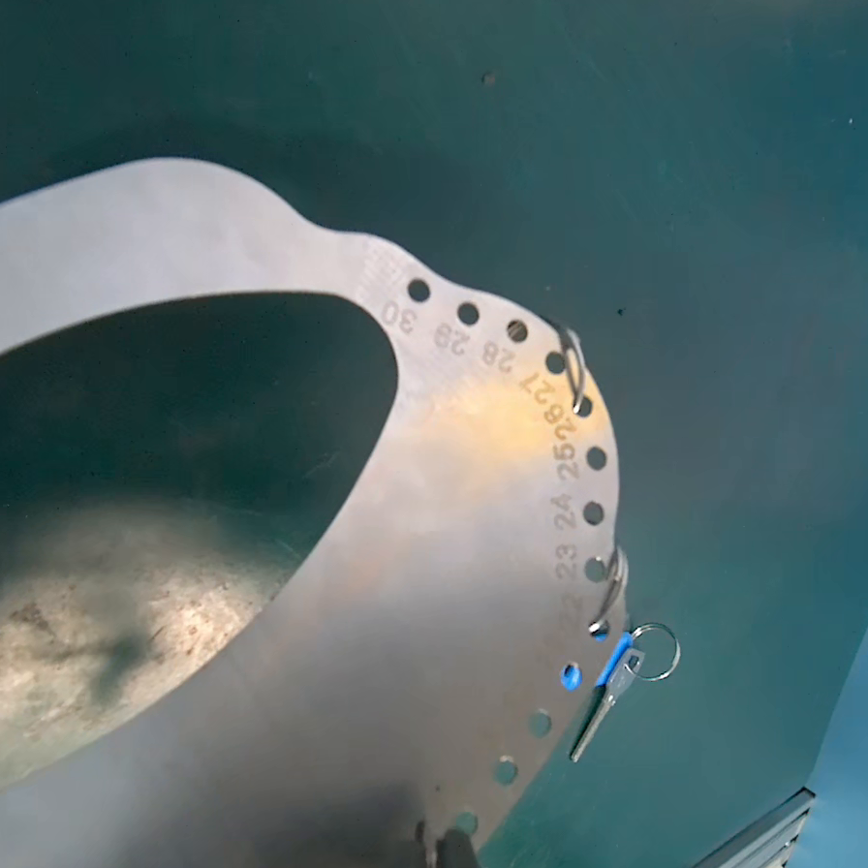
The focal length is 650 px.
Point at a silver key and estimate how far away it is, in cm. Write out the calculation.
Position in the image: (631, 658)
Edges: (572, 760), (638, 651)
Size in pixels = √((638 − 572)² + (760 − 651)²) = 127 px
True size ≈ 5.1 cm
Depth = focal length × true size / size in pixels = 650 × 5.1 / 127 = 26.1 cm
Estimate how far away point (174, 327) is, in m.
0.12
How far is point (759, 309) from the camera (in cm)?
25.6
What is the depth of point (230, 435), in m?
0.13
